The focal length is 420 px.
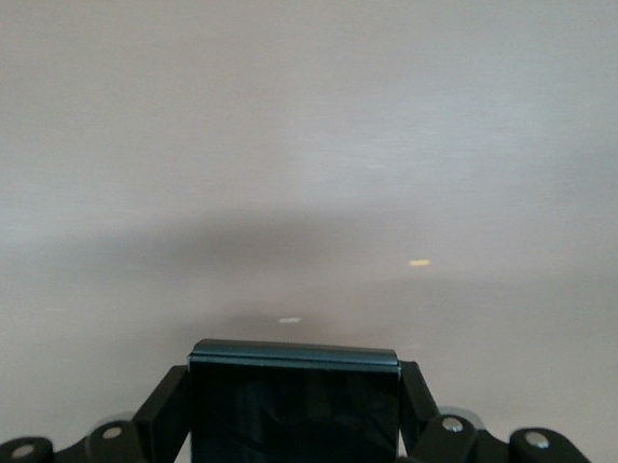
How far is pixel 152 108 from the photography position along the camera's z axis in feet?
0.778

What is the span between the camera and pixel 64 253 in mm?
250

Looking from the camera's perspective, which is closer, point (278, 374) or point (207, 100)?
point (278, 374)

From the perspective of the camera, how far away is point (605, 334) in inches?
9.15

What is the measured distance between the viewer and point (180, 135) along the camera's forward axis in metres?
0.238

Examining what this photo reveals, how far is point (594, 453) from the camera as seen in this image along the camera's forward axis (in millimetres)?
240

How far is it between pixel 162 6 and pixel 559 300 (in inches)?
10.94

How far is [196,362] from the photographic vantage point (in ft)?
0.480

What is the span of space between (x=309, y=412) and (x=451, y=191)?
0.145m

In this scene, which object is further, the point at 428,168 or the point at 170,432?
the point at 428,168

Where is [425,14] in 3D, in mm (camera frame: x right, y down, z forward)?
(63, -118, 221)

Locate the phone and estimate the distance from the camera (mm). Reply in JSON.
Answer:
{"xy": [292, 412], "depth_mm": 145}

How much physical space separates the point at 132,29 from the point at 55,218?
11.8 cm

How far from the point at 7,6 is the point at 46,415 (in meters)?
0.242

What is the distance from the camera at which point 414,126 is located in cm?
22.8

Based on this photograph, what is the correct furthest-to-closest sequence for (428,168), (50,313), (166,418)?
(50,313)
(428,168)
(166,418)

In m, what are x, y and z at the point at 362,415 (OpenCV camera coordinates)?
(0.019, 0.063, 0.143)

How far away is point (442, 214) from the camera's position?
0.232 meters
